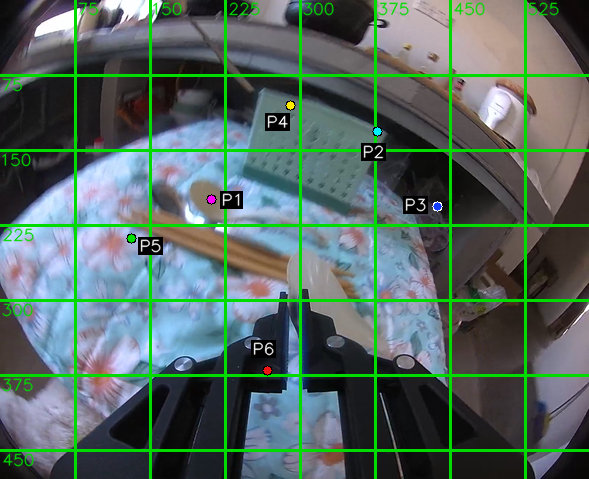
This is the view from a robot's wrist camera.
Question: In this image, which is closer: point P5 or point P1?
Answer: point P5

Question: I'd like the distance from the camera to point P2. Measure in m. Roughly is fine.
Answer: 0.26 m

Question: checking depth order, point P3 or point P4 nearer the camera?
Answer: point P4

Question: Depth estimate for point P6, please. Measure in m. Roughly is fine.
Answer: 0.07 m

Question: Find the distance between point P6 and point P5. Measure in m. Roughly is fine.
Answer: 0.18 m

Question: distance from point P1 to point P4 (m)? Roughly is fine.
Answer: 0.17 m

